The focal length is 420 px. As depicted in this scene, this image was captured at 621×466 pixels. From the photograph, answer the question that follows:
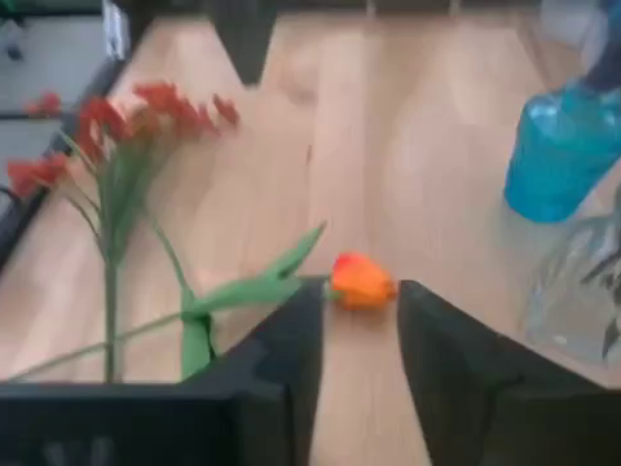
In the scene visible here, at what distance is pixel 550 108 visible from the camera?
27.8 cm

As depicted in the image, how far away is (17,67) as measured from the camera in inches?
80.48

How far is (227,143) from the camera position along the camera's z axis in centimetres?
40.0

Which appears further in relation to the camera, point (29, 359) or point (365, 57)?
point (365, 57)

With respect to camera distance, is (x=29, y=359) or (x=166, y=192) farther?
(x=166, y=192)

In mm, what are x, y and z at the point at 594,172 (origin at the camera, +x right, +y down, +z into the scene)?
(189, -40, 274)

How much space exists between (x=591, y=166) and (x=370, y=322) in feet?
0.579

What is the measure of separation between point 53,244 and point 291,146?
0.215 meters

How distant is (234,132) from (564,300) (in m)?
0.310

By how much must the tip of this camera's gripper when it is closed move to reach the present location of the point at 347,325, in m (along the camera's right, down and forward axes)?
(0.012, 0.043, 0.167)

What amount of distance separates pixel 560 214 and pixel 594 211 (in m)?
0.036

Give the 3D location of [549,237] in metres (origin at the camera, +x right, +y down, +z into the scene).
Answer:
(0.179, 0.003, 0.310)

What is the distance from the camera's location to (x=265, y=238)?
0.326m

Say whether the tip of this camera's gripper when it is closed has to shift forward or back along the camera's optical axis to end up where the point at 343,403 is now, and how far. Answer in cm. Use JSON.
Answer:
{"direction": "forward", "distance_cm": 13.6}

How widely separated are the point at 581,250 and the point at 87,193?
1.242 feet

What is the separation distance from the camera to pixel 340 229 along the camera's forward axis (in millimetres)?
327

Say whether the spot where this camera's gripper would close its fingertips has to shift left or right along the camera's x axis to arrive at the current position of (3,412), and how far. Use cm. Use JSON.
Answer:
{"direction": "left", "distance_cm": 3.7}

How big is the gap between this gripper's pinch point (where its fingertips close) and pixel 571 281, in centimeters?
19.3

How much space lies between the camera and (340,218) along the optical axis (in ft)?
1.095

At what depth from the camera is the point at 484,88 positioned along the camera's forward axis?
1.413ft

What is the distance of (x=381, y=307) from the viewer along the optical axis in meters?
0.282

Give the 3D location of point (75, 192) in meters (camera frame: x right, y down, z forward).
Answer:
(-0.207, -0.036, 0.372)

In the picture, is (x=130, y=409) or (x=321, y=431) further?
(x=321, y=431)

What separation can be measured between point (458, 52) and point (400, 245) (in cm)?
29.2

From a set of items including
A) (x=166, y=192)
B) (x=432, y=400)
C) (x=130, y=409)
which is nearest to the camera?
(x=130, y=409)

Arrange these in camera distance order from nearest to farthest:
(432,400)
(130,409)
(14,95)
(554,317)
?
(130,409), (432,400), (554,317), (14,95)

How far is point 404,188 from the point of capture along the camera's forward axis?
350 millimetres
